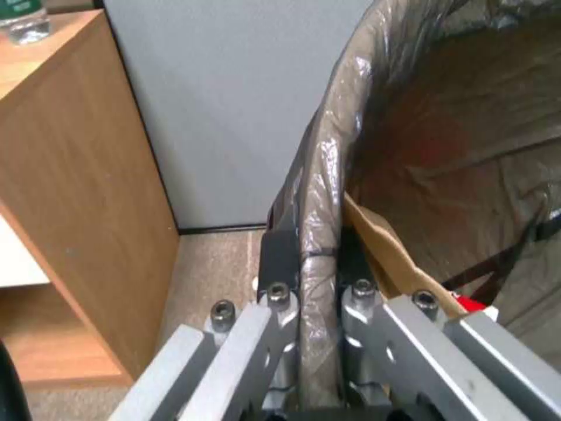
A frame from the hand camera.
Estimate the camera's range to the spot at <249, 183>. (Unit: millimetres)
722 millimetres

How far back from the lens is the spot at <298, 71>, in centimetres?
55.8 centimetres

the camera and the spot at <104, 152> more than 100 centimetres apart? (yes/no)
no

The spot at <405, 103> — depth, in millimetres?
178 millimetres

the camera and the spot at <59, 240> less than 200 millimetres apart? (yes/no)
no

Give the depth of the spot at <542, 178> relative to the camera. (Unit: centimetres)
20.7 centimetres

